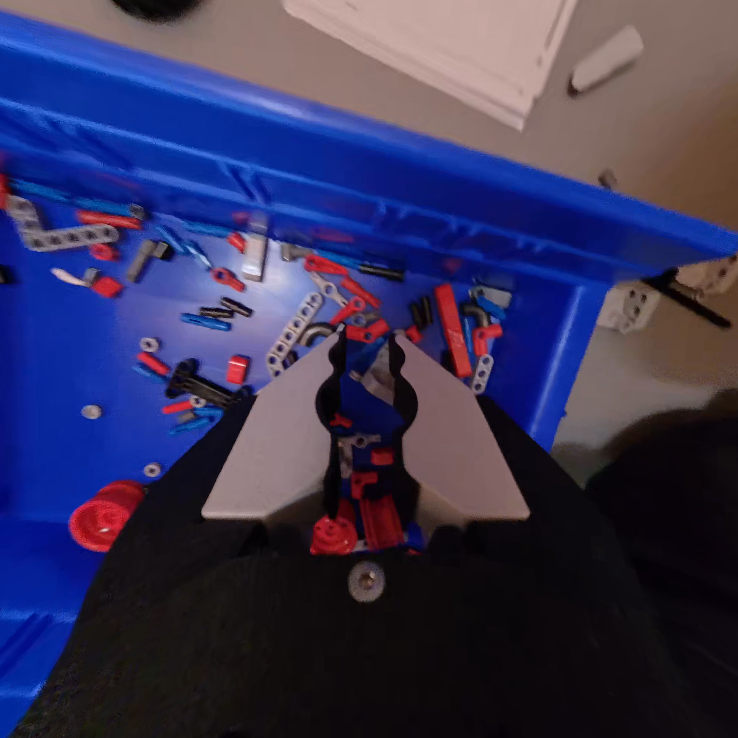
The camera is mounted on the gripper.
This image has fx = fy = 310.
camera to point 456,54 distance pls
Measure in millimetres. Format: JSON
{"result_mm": 152}
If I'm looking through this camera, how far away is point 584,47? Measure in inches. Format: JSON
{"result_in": 6.2}
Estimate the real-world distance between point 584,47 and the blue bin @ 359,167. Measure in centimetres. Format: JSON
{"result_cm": 17.6}
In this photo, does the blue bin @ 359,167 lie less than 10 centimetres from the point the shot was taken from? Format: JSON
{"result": true}
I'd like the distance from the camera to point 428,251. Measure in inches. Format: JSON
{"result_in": 5.0}
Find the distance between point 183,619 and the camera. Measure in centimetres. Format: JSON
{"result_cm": 4.6}
